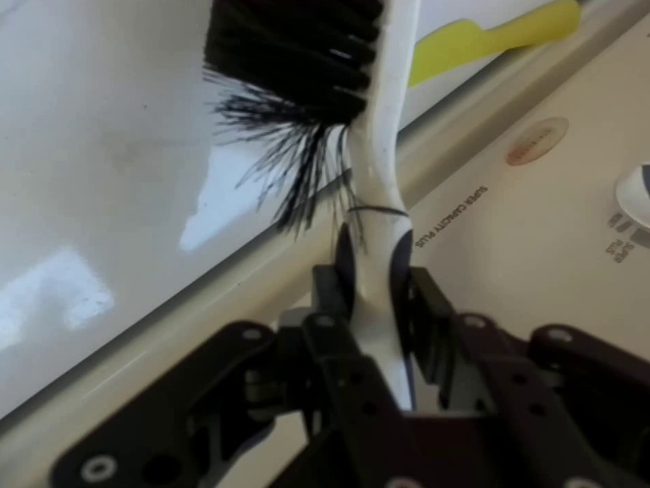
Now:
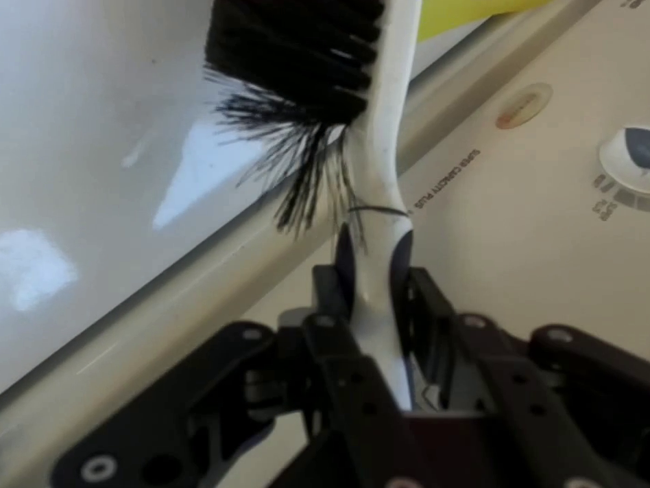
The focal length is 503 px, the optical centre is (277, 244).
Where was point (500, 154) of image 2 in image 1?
[509, 192]
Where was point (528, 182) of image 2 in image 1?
[537, 221]
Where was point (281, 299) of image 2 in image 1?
hidden
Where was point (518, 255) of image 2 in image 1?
[522, 298]
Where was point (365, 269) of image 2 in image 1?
moved
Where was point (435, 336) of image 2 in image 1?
on the gripper
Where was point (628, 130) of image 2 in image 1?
[645, 168]
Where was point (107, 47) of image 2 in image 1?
[99, 94]
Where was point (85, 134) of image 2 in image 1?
[77, 177]
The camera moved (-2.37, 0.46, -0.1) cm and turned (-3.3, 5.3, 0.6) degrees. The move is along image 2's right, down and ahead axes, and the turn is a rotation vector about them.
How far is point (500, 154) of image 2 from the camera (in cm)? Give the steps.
Match in image 1: (509, 192)
Lens distortion: small
Without the rotation = (509, 192) rotated by (3.3, -5.3, -0.6) degrees = (456, 163)
Disparity in x = 456 - 500 = -44 px
Pixels from centre = 456 - 277 = 179 px
Depth = (focal length * move right - pixels from centre * move ahead) / disparity = (503 * (-2.37) - 179 * (-0.1)) / (-44) = (-1192.11 - (-17.9)) / (-44) = -1174.21 / (-44) = 26.7 cm
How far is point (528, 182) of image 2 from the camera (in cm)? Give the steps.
Match in image 1: (537, 221)
Lens distortion: small
Without the rotation = (537, 221) rotated by (3.3, -5.3, -0.6) degrees = (481, 191)
Disparity in x = 481 - 528 = -47 px
Pixels from centre = 481 - 277 = 204 px
Depth = (focal length * move right - pixels from centre * move ahead) / disparity = (503 * (-2.37) - 204 * (-0.1)) / (-47) = (-1192.11 - (-20.4)) / (-47) = -1171.71 / (-47) = 24.9 cm
